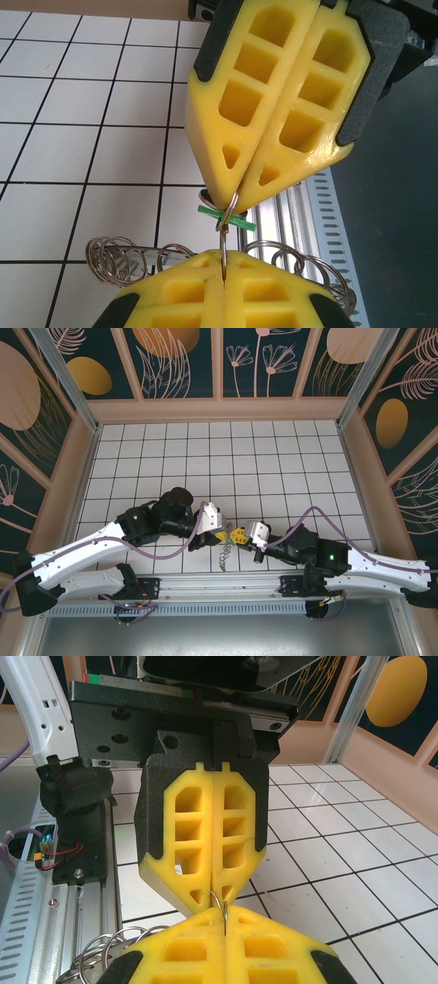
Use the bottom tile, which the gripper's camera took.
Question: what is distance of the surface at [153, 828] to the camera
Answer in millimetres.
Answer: That's 100 millimetres.

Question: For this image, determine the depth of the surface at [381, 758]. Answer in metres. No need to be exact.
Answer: I'd estimate 0.79 metres.

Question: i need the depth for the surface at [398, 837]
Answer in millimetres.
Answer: Close to 595 millimetres.

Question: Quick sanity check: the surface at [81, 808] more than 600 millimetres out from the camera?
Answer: No

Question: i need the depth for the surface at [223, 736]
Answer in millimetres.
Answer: Its depth is about 112 millimetres.

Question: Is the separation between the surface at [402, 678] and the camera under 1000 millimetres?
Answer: Yes

